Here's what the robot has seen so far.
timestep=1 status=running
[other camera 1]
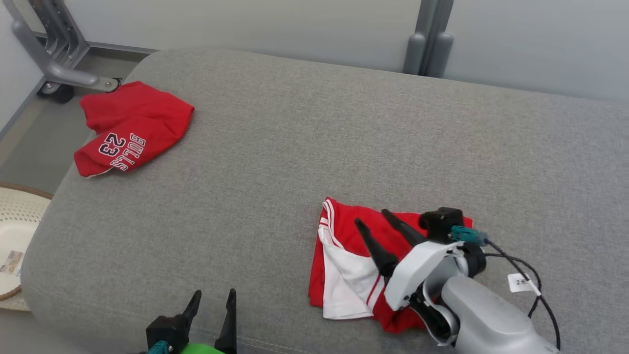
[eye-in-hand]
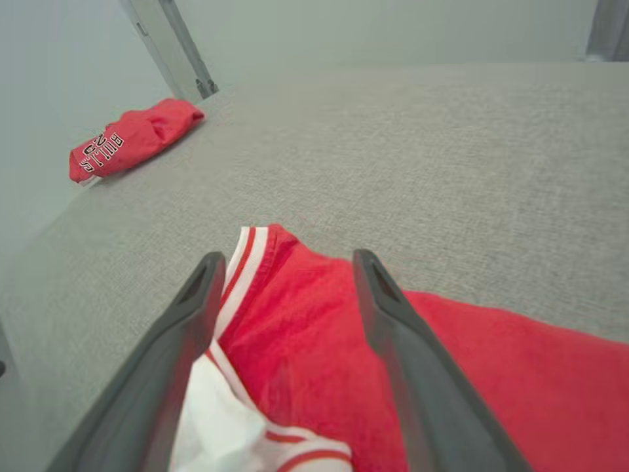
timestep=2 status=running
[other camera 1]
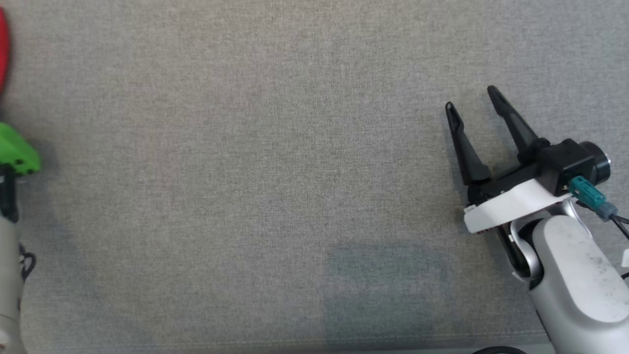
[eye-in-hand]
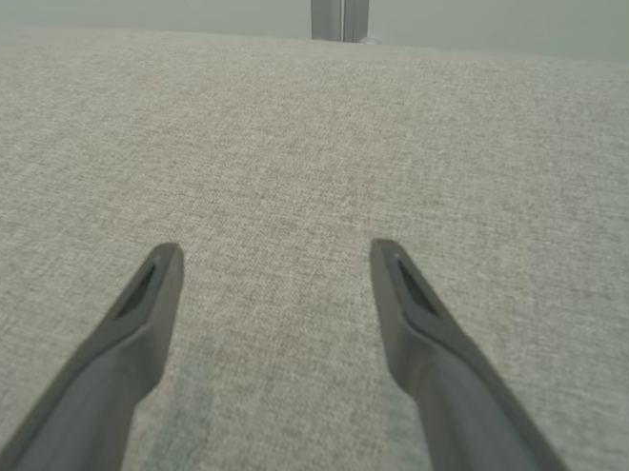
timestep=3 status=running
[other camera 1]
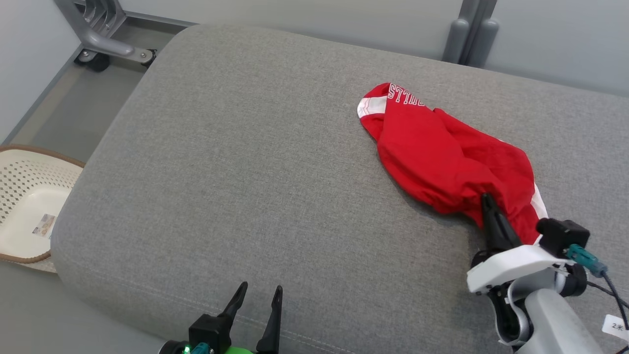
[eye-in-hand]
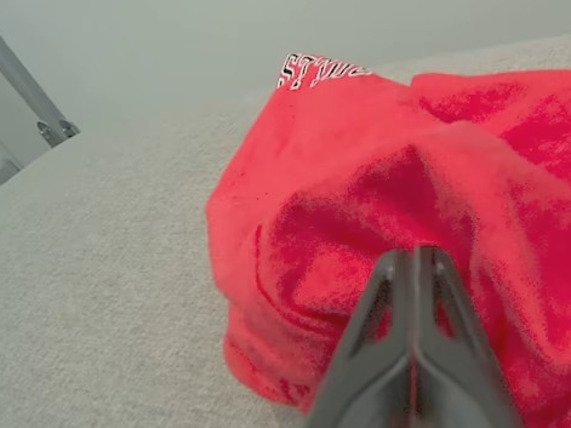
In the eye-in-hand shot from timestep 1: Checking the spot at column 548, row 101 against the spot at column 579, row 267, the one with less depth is the spot at column 579, row 267.
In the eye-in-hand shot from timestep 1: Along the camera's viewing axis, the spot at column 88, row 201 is 38.4 centimeters out.
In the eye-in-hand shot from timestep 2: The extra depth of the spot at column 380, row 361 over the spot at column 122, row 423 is 4.7 centimeters.
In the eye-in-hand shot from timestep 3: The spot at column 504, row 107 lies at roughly 19.6 centimeters from the camera.
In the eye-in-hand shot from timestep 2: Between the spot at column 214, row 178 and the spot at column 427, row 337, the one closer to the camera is the spot at column 427, row 337.
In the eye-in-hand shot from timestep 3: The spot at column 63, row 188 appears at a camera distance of 47.9 centimeters.
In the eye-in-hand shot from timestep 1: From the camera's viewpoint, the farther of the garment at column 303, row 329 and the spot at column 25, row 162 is the spot at column 25, row 162.
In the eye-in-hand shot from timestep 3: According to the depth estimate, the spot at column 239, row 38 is 86.6 centimeters from the camera.
